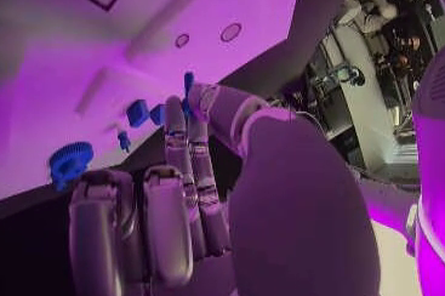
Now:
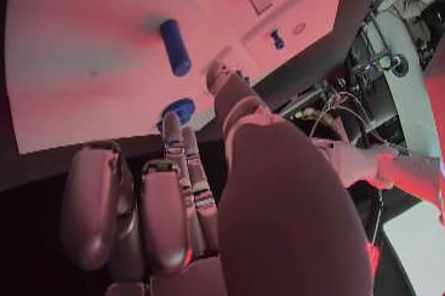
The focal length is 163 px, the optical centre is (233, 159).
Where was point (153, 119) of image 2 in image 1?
[44, 169]
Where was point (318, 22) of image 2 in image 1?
[266, 23]
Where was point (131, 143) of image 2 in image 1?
[37, 189]
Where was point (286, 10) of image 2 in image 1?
out of view
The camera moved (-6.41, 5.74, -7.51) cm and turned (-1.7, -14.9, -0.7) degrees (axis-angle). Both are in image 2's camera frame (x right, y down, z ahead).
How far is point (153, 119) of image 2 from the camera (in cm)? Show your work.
Same point in image 1: (44, 169)
Lens distortion: too large to triangulate
Estimated depth ≈ 25.4 cm
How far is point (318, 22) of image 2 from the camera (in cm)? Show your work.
Same point in image 1: (266, 23)
Lens distortion: too large to triangulate
Estimated depth ≈ 21.6 cm
